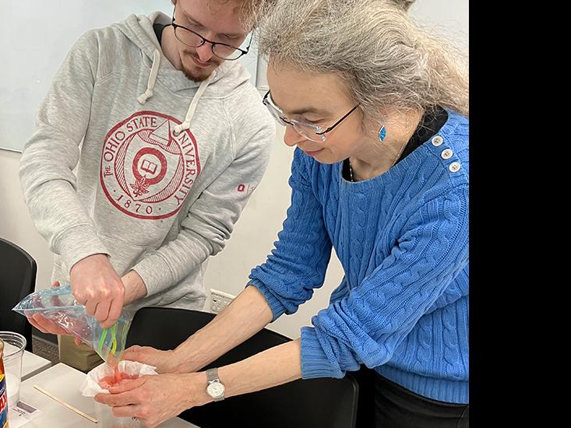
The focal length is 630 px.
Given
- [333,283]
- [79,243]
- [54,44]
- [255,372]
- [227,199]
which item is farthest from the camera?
[54,44]

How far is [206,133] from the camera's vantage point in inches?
54.9

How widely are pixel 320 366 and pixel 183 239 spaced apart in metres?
0.52

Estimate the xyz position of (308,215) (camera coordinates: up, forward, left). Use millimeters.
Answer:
(-4, 1272, -46)

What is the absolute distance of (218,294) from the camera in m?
2.54

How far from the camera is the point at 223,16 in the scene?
1188 mm

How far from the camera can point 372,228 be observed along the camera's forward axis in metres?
1.12

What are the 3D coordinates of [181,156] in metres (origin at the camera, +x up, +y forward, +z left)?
(0.13, 1.40, 0.23)

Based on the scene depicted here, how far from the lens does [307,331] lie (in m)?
1.04

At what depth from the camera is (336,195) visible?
1.19 m

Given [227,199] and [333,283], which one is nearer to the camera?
[227,199]

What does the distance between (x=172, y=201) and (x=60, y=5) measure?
5.98 ft

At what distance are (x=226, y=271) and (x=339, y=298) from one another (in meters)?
1.18

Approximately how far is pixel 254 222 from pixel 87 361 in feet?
3.08

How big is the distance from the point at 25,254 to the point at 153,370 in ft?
2.68

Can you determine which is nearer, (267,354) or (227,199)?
(267,354)

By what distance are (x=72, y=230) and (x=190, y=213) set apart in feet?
0.99

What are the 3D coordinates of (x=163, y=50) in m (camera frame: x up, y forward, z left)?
(0.37, 1.42, 0.28)

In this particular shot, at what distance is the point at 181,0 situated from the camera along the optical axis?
1.21m

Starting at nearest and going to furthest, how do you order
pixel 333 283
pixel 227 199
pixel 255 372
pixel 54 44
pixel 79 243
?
pixel 255 372 → pixel 79 243 → pixel 227 199 → pixel 333 283 → pixel 54 44

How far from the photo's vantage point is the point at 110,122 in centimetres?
140

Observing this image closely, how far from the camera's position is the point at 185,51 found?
1323mm
